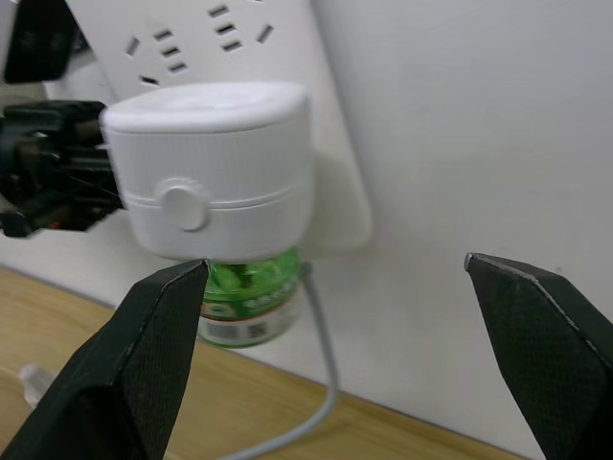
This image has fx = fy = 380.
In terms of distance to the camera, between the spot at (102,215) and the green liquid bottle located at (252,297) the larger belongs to the spot at (102,215).
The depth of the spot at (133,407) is 60 mm.
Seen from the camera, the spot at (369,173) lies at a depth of 198 mm.
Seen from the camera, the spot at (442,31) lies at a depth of 148 mm.
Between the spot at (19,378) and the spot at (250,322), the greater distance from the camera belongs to the spot at (19,378).
